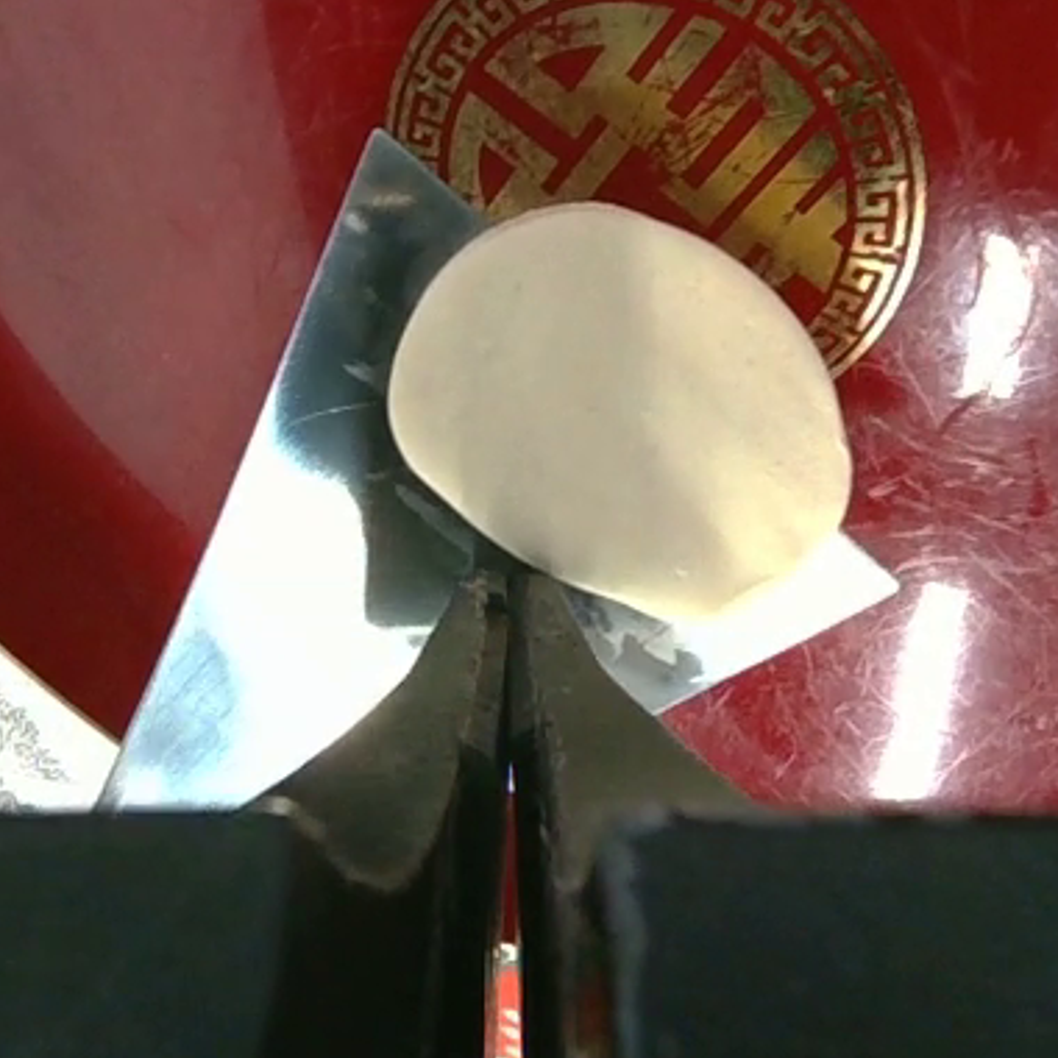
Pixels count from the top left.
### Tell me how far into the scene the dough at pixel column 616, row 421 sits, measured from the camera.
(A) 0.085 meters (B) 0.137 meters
(B)

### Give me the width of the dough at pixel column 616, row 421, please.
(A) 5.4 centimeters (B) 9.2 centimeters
(A)

